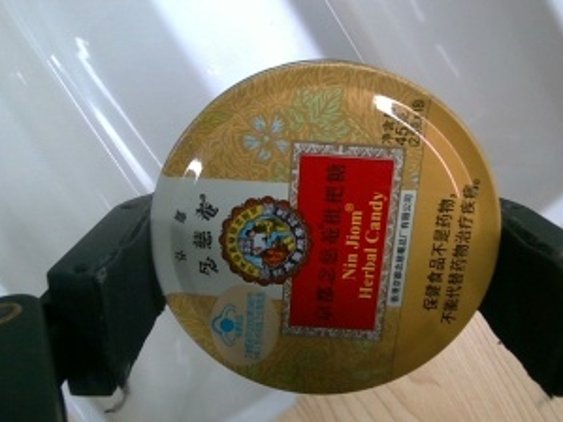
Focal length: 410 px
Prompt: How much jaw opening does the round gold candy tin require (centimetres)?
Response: Something like 6.8cm.

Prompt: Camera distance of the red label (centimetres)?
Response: About 7.8cm from the camera.

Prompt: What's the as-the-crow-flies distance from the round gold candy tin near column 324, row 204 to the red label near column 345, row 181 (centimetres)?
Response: That's roughly 0.6cm.

